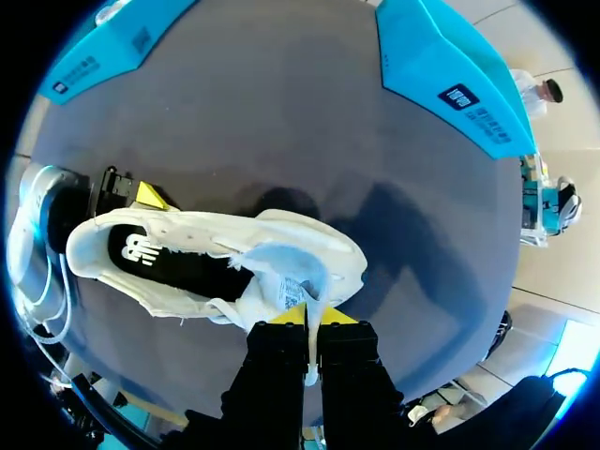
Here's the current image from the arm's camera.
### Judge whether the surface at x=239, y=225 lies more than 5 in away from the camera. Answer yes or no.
yes

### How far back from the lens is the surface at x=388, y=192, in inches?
9.6 in

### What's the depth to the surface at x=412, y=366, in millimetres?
294 mm

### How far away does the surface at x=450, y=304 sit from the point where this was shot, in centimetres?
30.0 cm

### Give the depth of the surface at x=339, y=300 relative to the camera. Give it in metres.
0.167 m

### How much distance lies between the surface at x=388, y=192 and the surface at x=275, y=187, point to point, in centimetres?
14.5 cm

